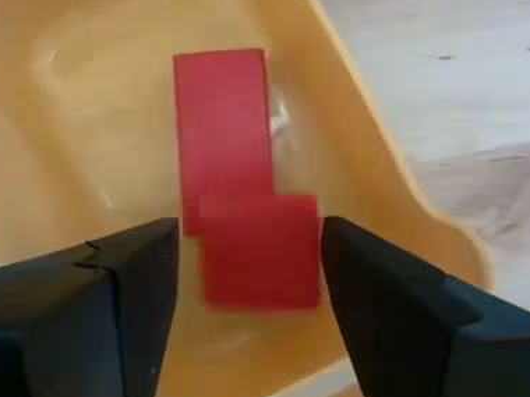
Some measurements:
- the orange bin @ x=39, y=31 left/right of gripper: left
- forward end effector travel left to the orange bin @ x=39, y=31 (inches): 2.7
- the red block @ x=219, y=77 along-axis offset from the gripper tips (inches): 2.1
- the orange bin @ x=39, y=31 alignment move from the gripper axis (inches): left 2.8 and up 1.7
